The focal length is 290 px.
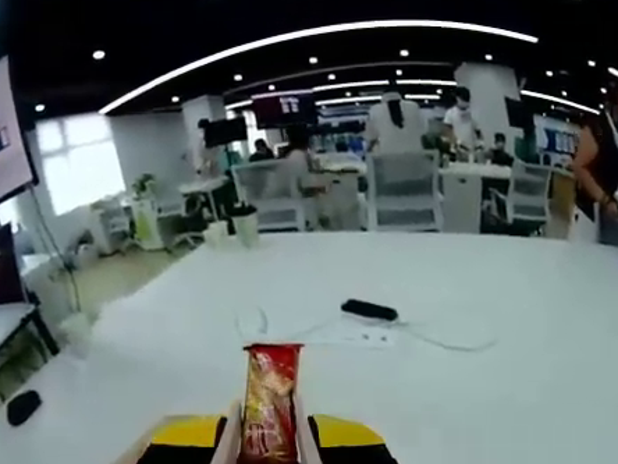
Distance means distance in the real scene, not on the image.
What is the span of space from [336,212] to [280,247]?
1.79 meters

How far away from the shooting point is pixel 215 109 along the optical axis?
5706mm

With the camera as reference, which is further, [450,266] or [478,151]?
[478,151]

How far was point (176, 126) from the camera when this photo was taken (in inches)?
227.62

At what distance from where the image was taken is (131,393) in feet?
1.25

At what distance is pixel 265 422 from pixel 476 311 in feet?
1.84

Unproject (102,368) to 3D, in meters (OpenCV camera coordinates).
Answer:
(-0.416, 0.266, 0.442)

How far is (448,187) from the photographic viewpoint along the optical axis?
244.4 centimetres

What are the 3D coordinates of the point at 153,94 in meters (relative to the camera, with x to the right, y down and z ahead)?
(-3.000, -2.983, 4.992)

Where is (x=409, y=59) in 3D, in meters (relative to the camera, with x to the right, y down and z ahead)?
(2.027, -3.387, 4.783)

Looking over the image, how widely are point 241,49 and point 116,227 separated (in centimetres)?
318.7

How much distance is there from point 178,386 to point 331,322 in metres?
0.31

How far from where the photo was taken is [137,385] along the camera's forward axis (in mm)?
403

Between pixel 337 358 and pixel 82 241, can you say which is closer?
pixel 337 358

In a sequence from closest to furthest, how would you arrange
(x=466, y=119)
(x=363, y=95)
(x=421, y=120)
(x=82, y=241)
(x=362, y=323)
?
(x=362, y=323), (x=421, y=120), (x=466, y=119), (x=82, y=241), (x=363, y=95)

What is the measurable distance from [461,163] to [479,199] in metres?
0.94

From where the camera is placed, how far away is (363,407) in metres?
0.35

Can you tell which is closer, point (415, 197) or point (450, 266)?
point (450, 266)

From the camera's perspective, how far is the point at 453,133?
136.89 inches

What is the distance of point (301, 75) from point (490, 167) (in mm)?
4264

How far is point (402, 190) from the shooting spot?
1779mm

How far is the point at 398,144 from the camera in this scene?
6.503 ft

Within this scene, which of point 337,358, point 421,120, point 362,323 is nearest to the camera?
point 337,358
